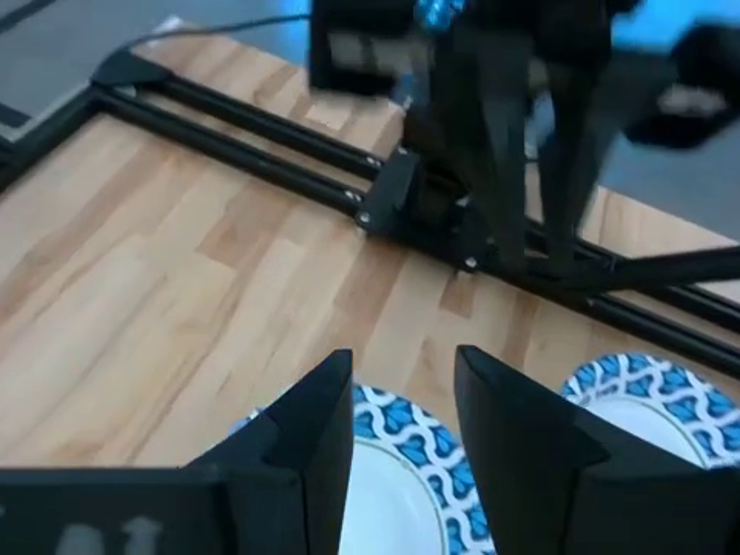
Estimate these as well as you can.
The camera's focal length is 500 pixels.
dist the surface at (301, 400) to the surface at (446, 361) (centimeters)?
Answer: Approximately 36.0 centimeters
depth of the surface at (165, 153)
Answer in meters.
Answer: Approximately 0.501 meters
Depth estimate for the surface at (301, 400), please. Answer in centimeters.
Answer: Approximately 7.7 centimeters
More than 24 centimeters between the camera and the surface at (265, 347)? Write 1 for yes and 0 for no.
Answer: 1
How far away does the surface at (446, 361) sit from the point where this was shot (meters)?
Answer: Approximately 0.426 meters
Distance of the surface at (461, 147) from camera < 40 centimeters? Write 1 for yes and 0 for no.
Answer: 1
